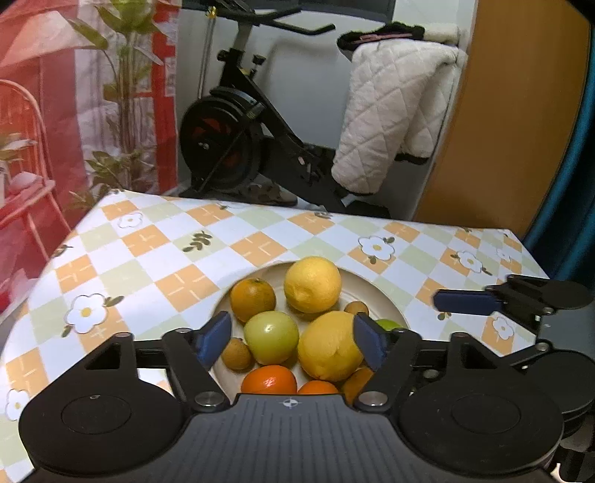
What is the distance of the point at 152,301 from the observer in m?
0.27

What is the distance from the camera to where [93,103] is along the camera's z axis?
0.55 m

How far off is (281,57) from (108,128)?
2.840ft

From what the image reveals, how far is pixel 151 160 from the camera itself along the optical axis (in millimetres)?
860

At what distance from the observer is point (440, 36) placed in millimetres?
560

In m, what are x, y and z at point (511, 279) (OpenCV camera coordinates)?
(0.171, 0.021, 0.165)

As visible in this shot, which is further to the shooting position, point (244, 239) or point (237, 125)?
point (237, 125)

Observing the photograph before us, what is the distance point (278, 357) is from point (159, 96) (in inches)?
36.28

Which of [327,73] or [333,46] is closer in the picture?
[333,46]

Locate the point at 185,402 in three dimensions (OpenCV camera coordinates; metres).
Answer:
(-0.026, 0.038, 0.058)

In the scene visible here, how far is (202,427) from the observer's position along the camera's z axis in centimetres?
4.7

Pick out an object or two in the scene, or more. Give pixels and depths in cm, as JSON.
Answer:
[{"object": "exercise bike", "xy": [238, 138], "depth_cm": 107.5}, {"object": "orange-brown panel", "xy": [502, 130], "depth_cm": 44.6}, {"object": "pale green apple", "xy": [272, 337], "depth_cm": 21.4}, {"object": "flowered tablecloth", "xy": [149, 260], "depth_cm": 31.7}, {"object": "cream plate", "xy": [376, 294], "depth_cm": 29.5}, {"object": "white quilted blanket", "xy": [394, 112], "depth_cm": 63.8}]

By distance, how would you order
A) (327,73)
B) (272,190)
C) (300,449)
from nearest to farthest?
(300,449)
(327,73)
(272,190)

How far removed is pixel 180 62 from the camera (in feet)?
3.48

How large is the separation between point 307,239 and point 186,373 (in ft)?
1.09

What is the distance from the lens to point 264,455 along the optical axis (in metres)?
0.04

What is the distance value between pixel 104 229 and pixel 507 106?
2.668 ft

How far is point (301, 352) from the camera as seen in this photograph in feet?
0.69
